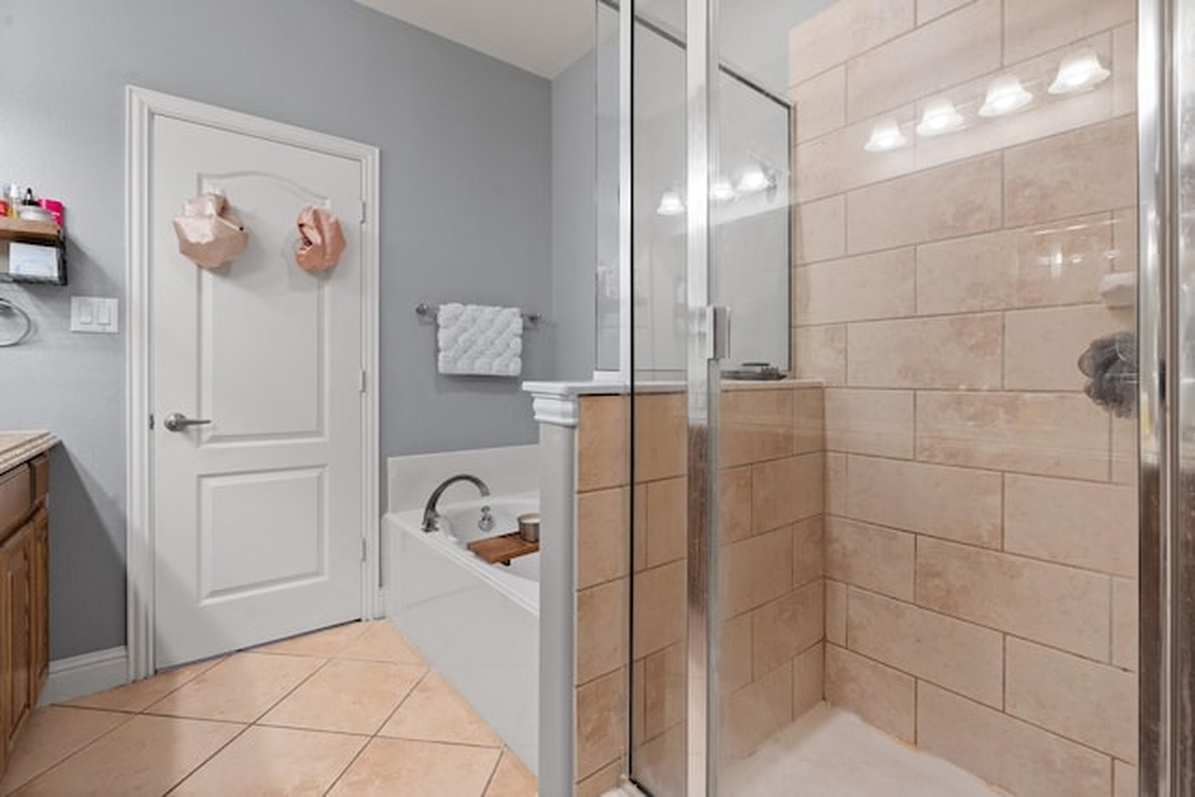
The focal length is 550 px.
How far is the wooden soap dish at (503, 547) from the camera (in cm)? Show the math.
Endpoints: (474, 555), (539, 542)
Actual span ≈ 23.4 cm
Apparent span = sqrt((539 - 474)^2 + (555 - 542)^2) = 66 px
Distance from the camera = focal length * actual span / apparent span = 550 * 23.4 / 66 = 195.0 cm
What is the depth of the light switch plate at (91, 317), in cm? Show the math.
Endpoints: (70, 315), (118, 315)
Actual span ≈ 15.9 cm
Apparent span = 118 - 70 = 48 px
Distance from the camera = focal length * actual span / apparent span = 550 * 15.9 / 48 = 182.2 cm
